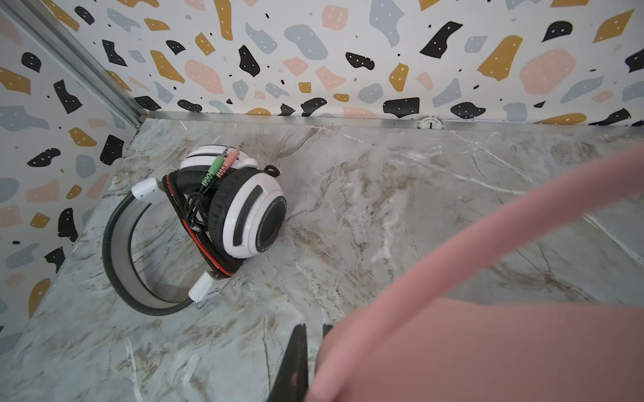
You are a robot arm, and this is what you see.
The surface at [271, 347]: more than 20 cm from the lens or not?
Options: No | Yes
Yes
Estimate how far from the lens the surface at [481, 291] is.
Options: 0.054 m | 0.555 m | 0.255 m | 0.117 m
0.255 m
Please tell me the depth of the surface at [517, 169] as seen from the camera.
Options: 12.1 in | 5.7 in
12.1 in
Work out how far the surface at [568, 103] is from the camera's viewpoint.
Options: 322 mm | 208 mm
322 mm
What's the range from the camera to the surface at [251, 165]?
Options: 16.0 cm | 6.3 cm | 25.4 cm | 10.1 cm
25.4 cm
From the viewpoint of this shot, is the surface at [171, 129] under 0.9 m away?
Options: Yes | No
Yes
